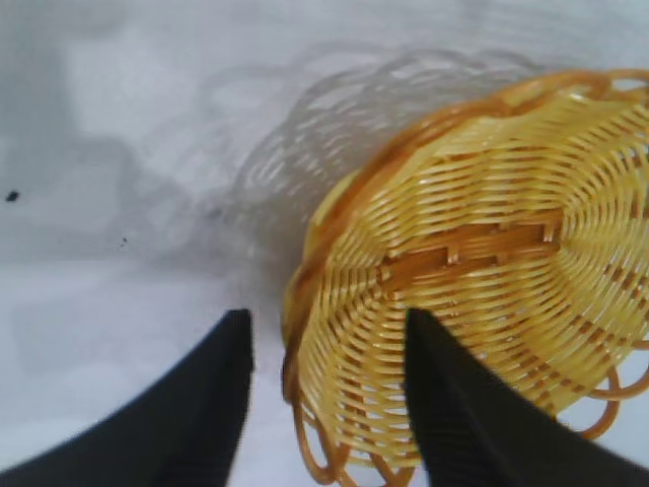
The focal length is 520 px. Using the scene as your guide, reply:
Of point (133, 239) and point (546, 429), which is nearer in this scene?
point (546, 429)

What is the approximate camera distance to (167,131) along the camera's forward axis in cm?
14.1

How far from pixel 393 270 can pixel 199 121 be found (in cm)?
7.3

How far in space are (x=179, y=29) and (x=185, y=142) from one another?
0.03m

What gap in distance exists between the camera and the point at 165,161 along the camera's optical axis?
0.14 metres

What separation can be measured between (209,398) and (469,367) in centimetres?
4.5

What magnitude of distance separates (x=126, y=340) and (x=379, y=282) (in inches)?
3.03

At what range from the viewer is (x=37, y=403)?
14.7 cm

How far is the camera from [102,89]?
0.430 feet

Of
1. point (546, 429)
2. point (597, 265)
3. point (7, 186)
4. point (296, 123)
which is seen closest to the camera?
point (546, 429)

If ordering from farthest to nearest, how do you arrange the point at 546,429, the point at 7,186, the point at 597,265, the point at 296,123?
the point at 597,265 → the point at 296,123 → the point at 7,186 → the point at 546,429

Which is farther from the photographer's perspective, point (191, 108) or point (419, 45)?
point (419, 45)

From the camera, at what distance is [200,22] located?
0.448 feet

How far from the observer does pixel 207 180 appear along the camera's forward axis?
15.0 centimetres

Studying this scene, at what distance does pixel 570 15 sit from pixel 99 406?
20.0cm

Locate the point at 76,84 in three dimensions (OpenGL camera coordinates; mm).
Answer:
(-62, 35, -128)

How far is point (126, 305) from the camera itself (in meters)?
0.15

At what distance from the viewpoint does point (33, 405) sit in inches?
5.78

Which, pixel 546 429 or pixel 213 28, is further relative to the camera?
pixel 213 28

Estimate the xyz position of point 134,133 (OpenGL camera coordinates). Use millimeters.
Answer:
(-51, 25, -137)

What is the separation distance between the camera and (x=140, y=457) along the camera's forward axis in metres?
0.07

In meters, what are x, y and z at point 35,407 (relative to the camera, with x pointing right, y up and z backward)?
(-0.082, -0.049, -0.147)

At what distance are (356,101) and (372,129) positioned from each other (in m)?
0.01
